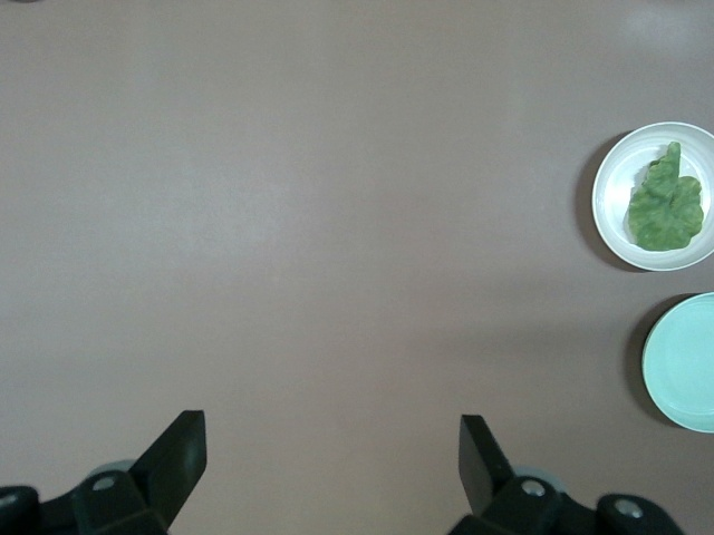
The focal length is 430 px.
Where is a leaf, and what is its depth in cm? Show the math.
Location: (665, 216)
Edges: (659, 159), (669, 250)
Size in the image = √((669 − 659)² + (250 − 159)²) = 92 px
Real size ≈ 12.6 cm
Distance from the camera = focal length × real size / size in the image = 430 × 12.6 / 92 = 58.9 cm
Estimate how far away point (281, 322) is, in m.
0.62
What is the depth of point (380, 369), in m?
0.62
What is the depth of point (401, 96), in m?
0.59
